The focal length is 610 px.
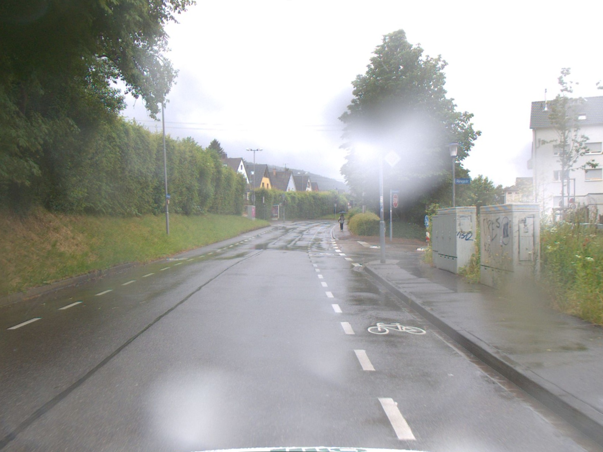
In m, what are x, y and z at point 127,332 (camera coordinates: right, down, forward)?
(-2.34, 1.37, 8.12)

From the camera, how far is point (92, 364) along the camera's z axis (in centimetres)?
621

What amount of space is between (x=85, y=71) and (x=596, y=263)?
16110 mm

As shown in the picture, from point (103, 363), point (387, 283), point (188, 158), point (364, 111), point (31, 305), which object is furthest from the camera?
point (364, 111)

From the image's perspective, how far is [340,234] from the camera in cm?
4501

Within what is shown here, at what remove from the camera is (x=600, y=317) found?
8484mm

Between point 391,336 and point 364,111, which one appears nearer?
point 391,336

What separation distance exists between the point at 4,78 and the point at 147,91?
547 cm

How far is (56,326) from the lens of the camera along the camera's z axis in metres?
8.91

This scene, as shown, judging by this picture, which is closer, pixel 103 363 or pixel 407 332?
pixel 103 363

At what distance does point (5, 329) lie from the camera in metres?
11.9

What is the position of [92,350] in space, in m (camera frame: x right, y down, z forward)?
(-2.38, 1.35, 6.89)

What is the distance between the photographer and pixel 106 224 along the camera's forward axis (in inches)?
985

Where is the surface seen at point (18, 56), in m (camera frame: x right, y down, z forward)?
(-6.19, -3.53, 13.12)

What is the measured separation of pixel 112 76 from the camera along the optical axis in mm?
20668

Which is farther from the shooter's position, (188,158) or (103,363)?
(188,158)

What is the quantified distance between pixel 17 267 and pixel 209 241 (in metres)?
20.2

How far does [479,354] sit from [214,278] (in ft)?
29.4

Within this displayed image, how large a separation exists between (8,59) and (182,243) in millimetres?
15581

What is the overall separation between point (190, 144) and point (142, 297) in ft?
107

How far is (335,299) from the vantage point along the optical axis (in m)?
11.3

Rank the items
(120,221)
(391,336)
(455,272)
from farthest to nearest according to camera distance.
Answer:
1. (120,221)
2. (455,272)
3. (391,336)

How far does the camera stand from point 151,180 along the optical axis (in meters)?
32.7
